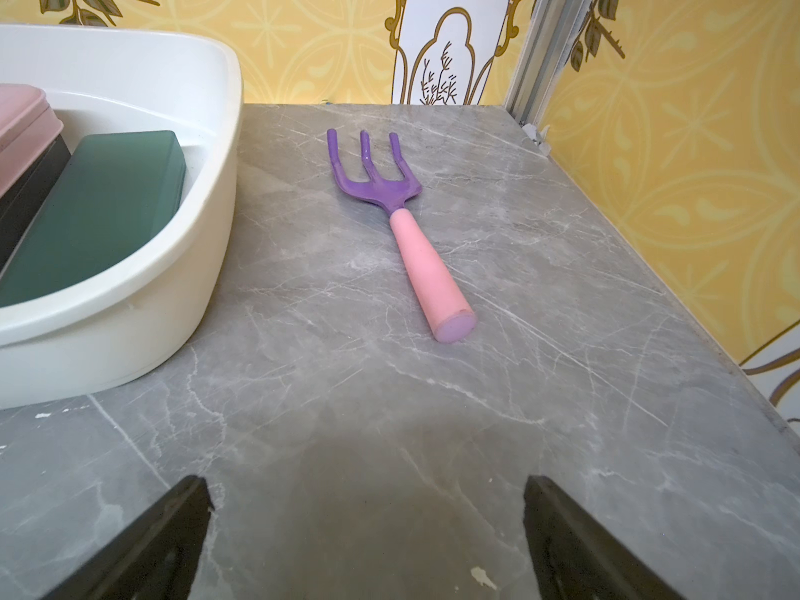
I want to know how far the pink handle at (448, 313) is from the camera. That's 191 mm.
What would you say the width of the pink handle at (448, 313) is? I'd say 23 mm.
